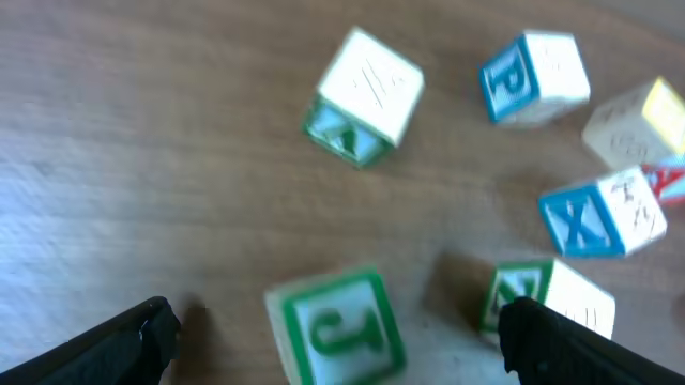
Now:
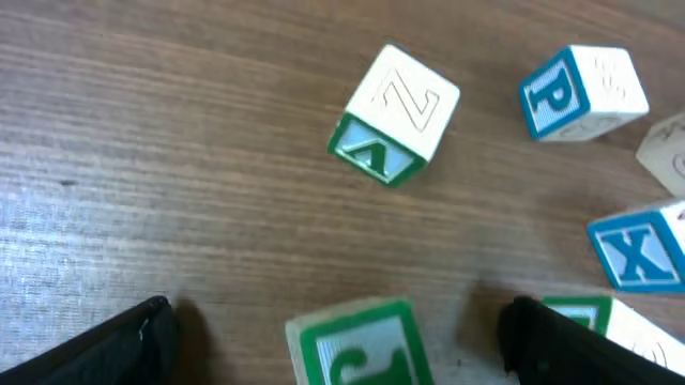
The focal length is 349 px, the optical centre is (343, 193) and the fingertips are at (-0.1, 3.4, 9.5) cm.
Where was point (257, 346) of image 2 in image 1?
[238, 313]
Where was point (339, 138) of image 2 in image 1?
[313, 120]
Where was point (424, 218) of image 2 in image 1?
[393, 195]
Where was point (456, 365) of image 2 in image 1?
[423, 326]
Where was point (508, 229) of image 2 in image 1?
[469, 204]
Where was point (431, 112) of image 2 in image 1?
[398, 96]
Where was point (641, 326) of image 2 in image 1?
[576, 283]
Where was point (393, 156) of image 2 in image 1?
[363, 138]
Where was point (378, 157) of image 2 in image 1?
[349, 139]
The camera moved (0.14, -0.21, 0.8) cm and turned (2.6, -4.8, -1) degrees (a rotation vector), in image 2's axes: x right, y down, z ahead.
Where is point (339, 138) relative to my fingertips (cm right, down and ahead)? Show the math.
In image 1: (313, 120)
Lens distortion: small
Without the rotation = (313, 120) rotated by (-2.6, 4.8, 1) degrees = (344, 136)
Disparity in x = 344 - 339 = 5 px, too small to triangulate
Estimated depth ≈ 12.1 cm
Right of the camera = (x - centre x) × depth / focal length = (339 - 343) × 12.1 / 349 = -0.1 cm
Down from the camera = (y - centre y) × depth / focal length = (138 - 193) × 12.1 / 349 = -1.9 cm
From the fingertips = (right, down, depth) - fingertips = (-0.1, -1.9, 12.1) - (-0.1, 3.4, 9.5) = (0.0, -5.3, 2.6) cm
Between the fingers? no
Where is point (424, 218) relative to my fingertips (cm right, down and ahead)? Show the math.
In image 1: (393, 195)
Lens distortion: small
Without the rotation = (393, 195) rotated by (-2.6, 4.8, 1) degrees = (423, 212)
Disparity in y = 212 - 218 = -6 px, too small to triangulate
Estimated depth ≈ 13.6 cm
Right of the camera = (x - centre x) × depth / focal length = (424 - 343) × 13.6 / 349 = 3.2 cm
Down from the camera = (y - centre y) × depth / focal length = (218 - 193) × 13.6 / 349 = 1.0 cm
From the fingertips = (right, down, depth) - fingertips = (3.2, 1.0, 13.6) - (-0.1, 3.4, 9.5) = (3.3, -2.4, 4.1) cm
Between the fingers? no
